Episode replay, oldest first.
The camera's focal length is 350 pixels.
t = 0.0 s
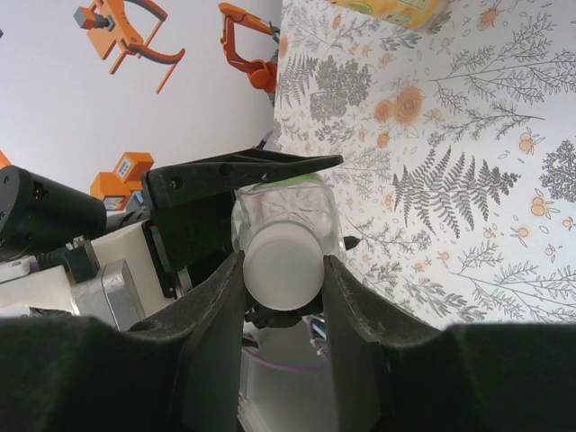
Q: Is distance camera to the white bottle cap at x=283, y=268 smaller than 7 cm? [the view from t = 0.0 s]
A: No
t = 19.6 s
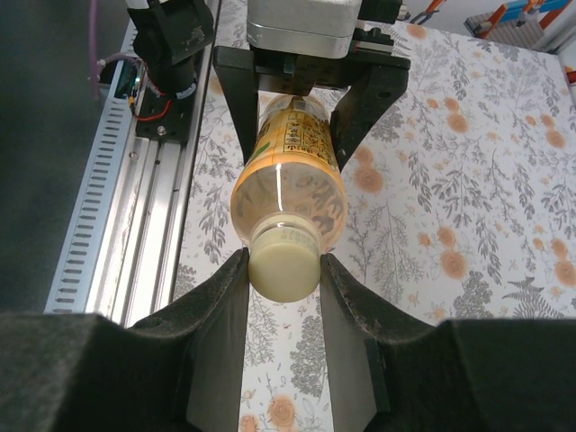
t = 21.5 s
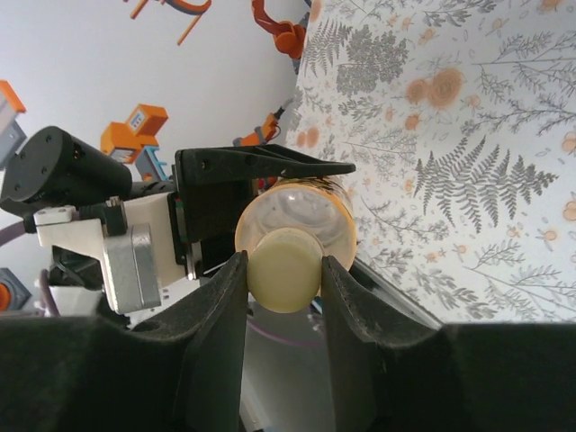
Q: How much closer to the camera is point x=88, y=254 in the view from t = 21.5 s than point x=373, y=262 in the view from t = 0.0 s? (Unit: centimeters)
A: 32.3 cm
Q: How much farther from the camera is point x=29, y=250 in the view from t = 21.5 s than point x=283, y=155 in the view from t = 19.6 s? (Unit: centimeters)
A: 45.9 cm
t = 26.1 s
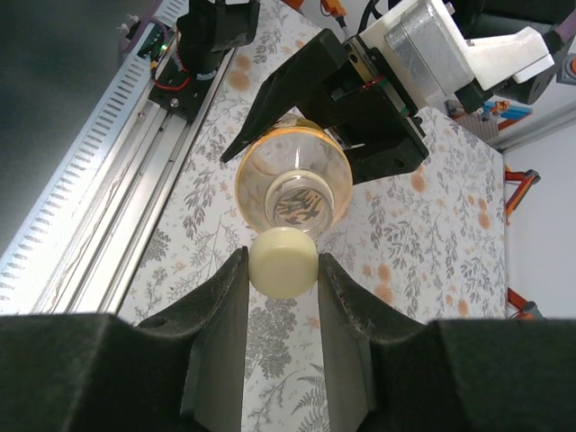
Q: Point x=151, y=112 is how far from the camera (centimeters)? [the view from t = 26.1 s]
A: Approximately 50.1 cm
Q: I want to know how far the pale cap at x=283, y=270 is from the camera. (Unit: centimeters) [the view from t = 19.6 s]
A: Approximately 13.9 cm
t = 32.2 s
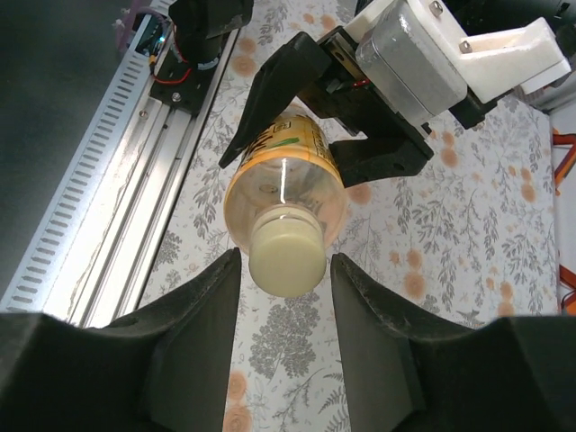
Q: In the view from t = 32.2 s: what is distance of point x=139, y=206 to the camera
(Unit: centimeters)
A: Approximately 44.4 cm
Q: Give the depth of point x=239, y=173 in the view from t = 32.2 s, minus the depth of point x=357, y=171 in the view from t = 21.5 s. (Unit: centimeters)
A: -37.8 cm
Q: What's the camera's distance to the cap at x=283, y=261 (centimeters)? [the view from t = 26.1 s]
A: Approximately 13.1 cm
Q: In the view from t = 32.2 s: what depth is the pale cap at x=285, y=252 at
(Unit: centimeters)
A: Approximately 12.9 cm
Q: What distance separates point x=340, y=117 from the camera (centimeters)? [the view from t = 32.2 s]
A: Approximately 23.6 cm
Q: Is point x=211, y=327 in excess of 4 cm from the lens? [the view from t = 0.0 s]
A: Yes
